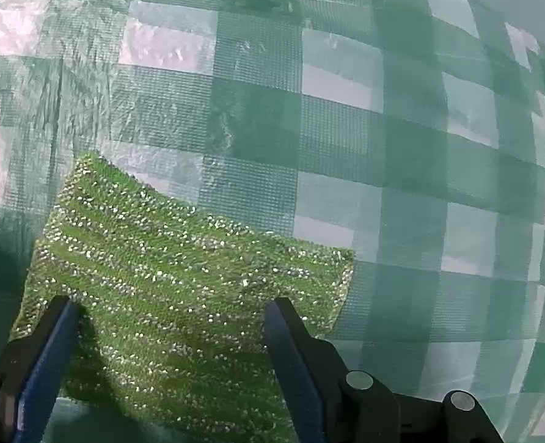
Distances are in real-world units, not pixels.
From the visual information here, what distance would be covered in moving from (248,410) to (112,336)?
51mm

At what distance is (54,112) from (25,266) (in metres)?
0.052

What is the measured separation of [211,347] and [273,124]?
0.242 feet

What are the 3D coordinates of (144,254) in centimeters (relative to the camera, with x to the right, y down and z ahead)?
(-3.8, 1.0, 10.7)

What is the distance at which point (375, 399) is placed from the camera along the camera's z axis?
2.87 inches

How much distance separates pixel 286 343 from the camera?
9.5 centimetres

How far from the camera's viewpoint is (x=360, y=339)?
0.411ft

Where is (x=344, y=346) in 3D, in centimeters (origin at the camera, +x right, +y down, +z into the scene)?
(2.7, 4.2, 12.4)

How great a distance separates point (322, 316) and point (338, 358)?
1.34 inches

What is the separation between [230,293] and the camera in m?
0.113

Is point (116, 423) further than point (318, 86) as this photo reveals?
No

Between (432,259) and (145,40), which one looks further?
(432,259)

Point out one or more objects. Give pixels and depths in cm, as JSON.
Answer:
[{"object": "glittery green knitted scrubbing cloth", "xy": [187, 305], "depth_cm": 10.9}, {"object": "wrinkled green-and-white checked plastic tablecloth", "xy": [400, 121], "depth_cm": 13.4}]

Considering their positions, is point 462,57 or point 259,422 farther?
point 462,57

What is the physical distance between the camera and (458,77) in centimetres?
14.4

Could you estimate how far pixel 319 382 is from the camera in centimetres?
7.8

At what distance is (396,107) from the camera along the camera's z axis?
0.134 metres

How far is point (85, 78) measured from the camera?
10.7cm
